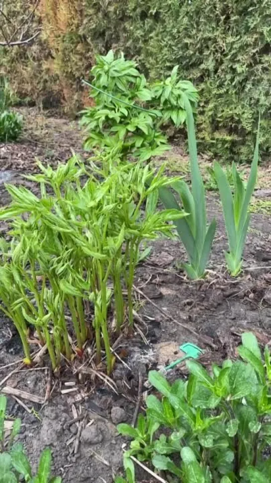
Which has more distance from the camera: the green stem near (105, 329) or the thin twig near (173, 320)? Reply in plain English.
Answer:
The thin twig is the farther one.
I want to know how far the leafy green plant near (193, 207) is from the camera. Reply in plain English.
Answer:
The depth is 1.63 meters.
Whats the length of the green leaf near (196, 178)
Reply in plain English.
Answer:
About 0.38 meters, I think.
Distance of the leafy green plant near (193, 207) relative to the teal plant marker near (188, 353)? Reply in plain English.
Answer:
Somewhere around 0.36 meters.
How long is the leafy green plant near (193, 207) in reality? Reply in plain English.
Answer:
It's 0.44 meters long.
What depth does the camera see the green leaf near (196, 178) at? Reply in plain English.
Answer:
1.63 meters, roughly.
